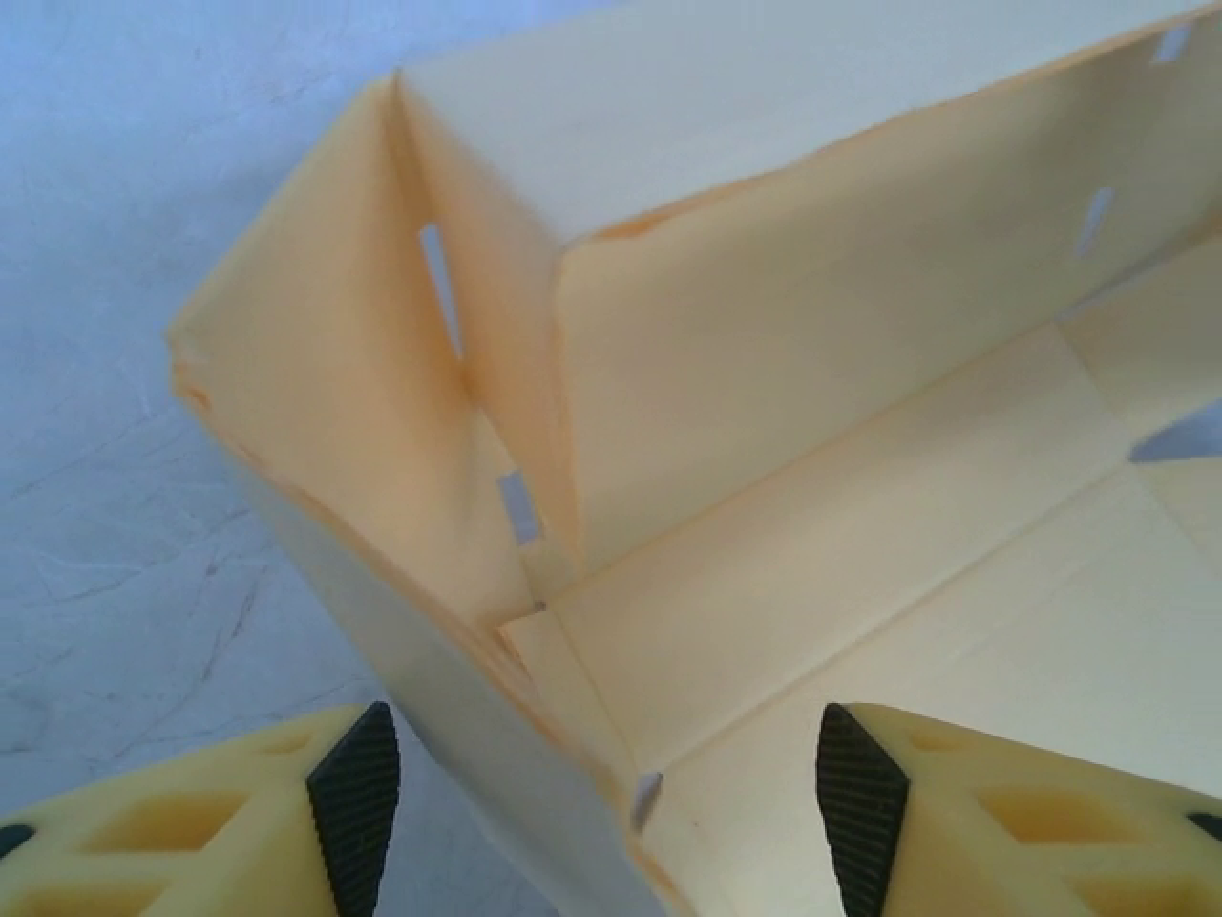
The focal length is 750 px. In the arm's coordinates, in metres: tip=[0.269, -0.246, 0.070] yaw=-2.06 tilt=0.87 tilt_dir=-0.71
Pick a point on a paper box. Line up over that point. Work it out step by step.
Paper box: pixel (837, 440)
Going straight down, the gripper lands at: (537, 751)
Gap right in the picture: about 0.068 m
Gap up in the picture: about 0.067 m
Picture right, in the arm's axes = (cos(yaw), sin(yaw)) = (cos(-2.06), sin(-2.06)) = (-0.470, -0.883)
Picture up, in the arm's axes = (-sin(yaw), cos(yaw)) = (0.883, -0.470)
Move = gap right * picture right + gap up * picture up = 0.068 * (-0.470, -0.883) + 0.067 * (0.883, -0.470) = (0.027, -0.092) m
Target = tip + move = (0.269, -0.246) + (0.027, -0.092) = (0.296, -0.338) m
Distance to move = sqrt(0.027^2 + (-0.092)^2) = 0.096 m
Lined up already (within 0.02 m)? 0.096 >= 0.02, so no
